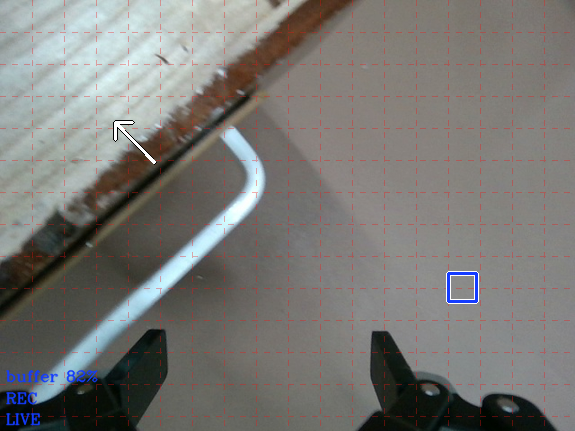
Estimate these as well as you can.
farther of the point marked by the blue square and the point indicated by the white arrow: the point marked by the blue square
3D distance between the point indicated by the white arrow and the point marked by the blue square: 33.6 centimetres
